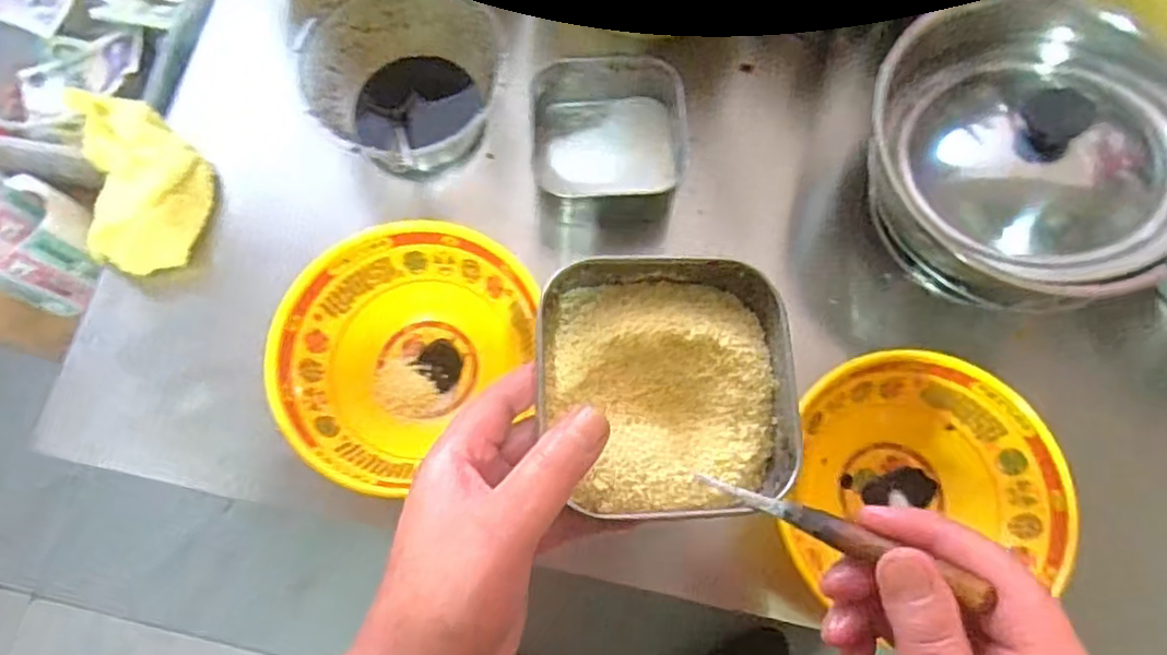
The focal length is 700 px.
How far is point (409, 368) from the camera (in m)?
0.428
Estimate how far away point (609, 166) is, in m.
0.492
